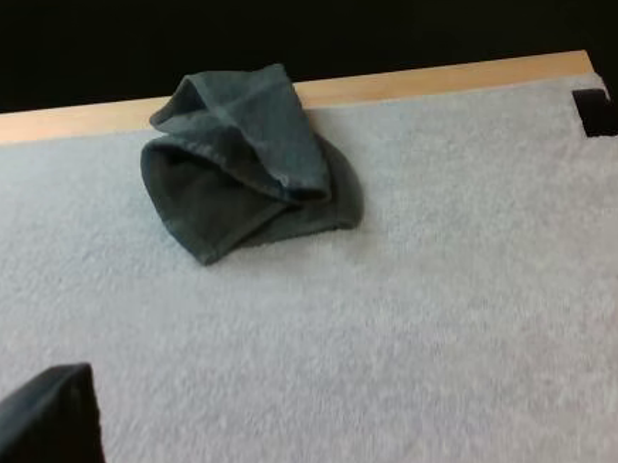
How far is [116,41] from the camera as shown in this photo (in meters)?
1.239

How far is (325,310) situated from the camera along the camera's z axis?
0.553 meters

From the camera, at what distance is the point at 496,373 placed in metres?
0.493

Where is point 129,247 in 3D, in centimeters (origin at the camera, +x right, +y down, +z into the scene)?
(-13.0, 1.1, 63.1)

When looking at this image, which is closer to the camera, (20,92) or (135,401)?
(135,401)

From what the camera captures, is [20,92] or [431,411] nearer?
[431,411]

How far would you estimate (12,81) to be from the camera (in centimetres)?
130.0

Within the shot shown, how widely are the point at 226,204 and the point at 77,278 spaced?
0.382ft

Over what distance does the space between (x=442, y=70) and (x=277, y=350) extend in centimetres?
34.7

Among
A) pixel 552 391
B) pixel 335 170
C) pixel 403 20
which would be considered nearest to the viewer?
pixel 552 391

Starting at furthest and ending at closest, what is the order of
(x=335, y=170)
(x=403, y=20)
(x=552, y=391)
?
(x=403, y=20)
(x=335, y=170)
(x=552, y=391)

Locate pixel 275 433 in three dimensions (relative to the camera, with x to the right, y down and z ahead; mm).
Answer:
(-18, 113, 485)

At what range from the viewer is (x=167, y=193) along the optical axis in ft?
1.961

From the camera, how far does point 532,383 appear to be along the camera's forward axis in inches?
19.03

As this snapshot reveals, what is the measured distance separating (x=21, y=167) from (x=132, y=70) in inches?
21.59

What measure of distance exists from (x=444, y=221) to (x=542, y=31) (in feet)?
2.151

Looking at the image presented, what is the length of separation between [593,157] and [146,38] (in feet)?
2.536

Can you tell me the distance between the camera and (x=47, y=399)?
93 millimetres

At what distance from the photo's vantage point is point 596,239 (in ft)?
1.850

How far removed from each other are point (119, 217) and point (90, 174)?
0.235ft

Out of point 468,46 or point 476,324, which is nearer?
point 476,324

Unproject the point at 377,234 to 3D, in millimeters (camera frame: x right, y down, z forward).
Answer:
(48, 2, 603)

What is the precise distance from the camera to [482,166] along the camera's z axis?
2.112ft
